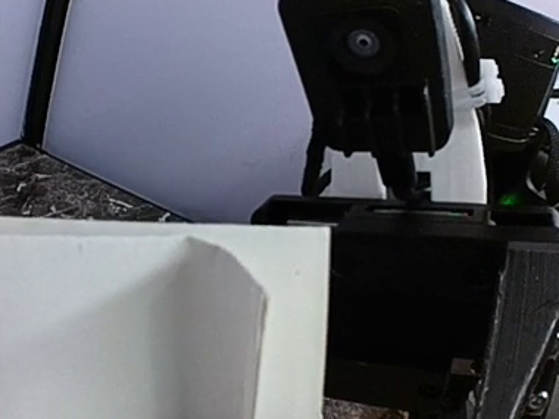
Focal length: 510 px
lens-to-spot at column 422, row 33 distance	0.104 metres
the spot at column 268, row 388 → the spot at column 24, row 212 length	0.644 metres
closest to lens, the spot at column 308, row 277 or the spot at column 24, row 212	the spot at column 308, row 277
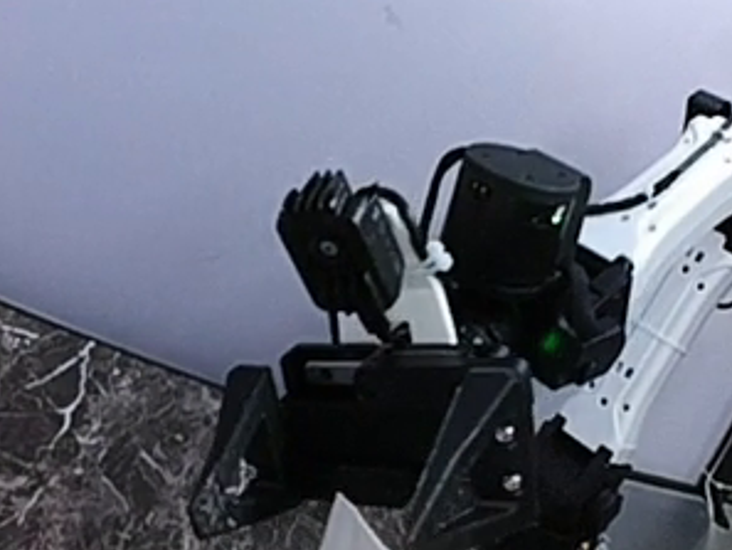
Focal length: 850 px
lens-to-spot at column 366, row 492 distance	0.352 metres
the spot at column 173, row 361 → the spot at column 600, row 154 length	0.503 metres
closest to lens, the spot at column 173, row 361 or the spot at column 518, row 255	the spot at column 518, row 255
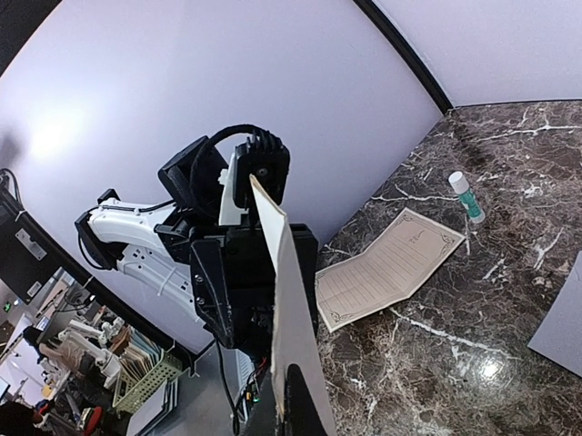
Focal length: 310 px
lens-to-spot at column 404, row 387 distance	0.321 metres
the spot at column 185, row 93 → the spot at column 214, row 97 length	0.068 metres
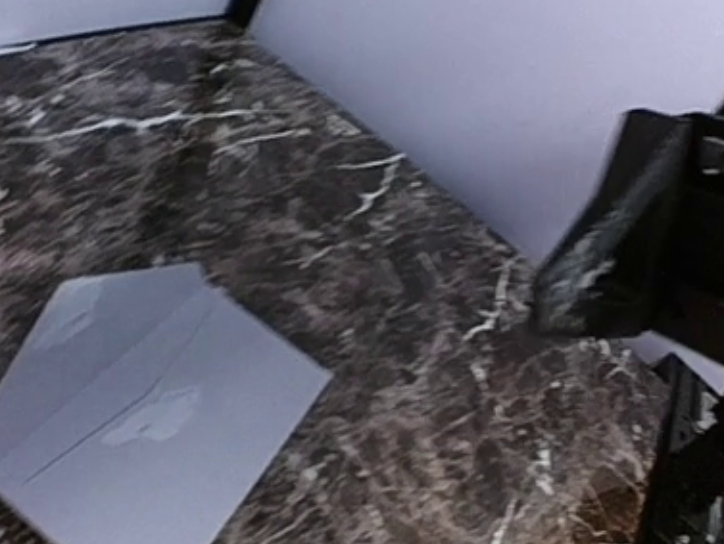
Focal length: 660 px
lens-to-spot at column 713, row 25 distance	0.600 metres
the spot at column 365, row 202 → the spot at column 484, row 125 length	0.223 metres
